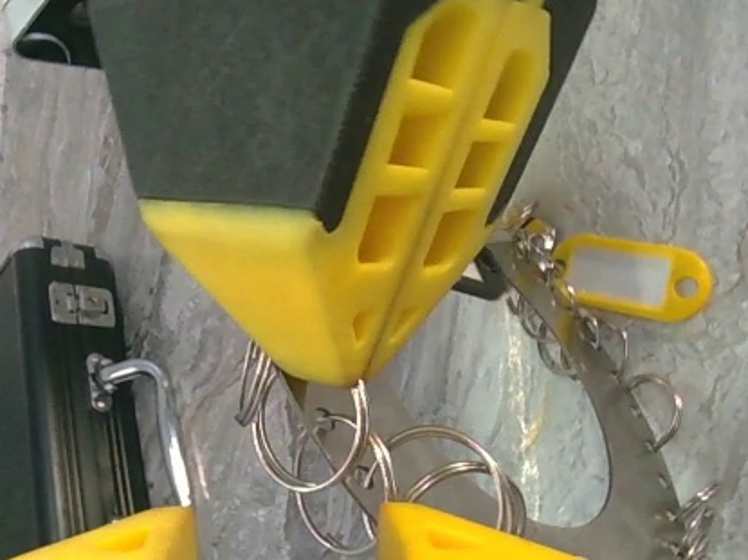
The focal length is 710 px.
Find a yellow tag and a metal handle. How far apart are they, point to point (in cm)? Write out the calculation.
Yellow tag: pixel (631, 278), depth ≈ 21.3 cm
Metal handle: pixel (107, 377), depth ≈ 39.9 cm
Gap in the image plane ≈ 21.0 cm
Depth gap = 39.9 − 21.3 = 18.6 cm
Distance = √(gap in the image plane² + depth gap²) = √(21.0² + 18.6²) = 28.1 cm
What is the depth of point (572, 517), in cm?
21.7
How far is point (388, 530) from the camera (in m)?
0.08
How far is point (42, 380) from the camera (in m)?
0.39
